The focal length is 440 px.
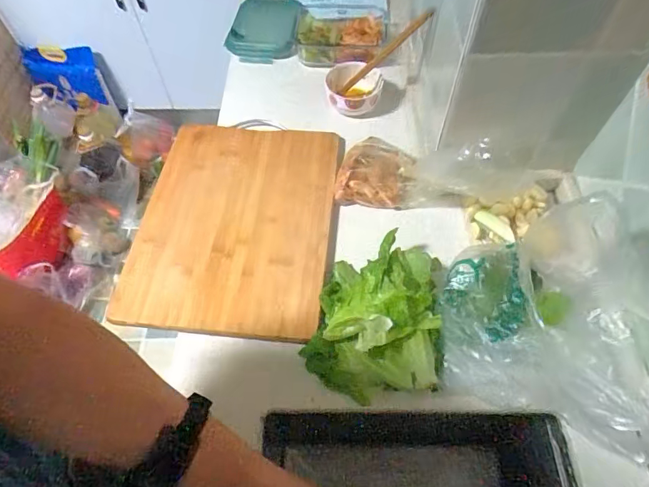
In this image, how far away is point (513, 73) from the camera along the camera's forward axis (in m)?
0.58

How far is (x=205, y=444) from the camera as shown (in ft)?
1.35

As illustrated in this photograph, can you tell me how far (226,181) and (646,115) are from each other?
0.61 metres

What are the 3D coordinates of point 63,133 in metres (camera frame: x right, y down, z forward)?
(-1.000, -0.420, 1.677)

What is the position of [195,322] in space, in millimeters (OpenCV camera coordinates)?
(-179, 109, 606)

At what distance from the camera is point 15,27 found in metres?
1.58

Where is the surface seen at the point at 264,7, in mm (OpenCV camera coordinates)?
(-141, -557, 1034)

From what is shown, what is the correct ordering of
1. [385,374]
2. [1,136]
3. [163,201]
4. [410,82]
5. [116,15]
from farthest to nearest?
1. [116,15]
2. [1,136]
3. [410,82]
4. [163,201]
5. [385,374]

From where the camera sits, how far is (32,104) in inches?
62.79

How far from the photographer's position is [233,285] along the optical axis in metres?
0.63

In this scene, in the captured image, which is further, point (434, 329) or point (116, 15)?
point (116, 15)

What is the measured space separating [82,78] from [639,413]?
6.314 feet

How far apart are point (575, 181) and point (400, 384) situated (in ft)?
1.41

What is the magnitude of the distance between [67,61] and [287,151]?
4.364 feet

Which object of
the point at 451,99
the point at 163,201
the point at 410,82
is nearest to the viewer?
the point at 451,99

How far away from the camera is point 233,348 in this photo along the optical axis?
0.59 metres

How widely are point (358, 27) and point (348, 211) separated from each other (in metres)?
0.44

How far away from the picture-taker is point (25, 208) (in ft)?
4.82

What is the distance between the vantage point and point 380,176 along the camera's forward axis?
701 millimetres

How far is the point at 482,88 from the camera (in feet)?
1.96

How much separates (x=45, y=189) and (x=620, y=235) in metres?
1.61

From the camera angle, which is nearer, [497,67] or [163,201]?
[497,67]

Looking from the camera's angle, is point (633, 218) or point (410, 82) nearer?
point (633, 218)
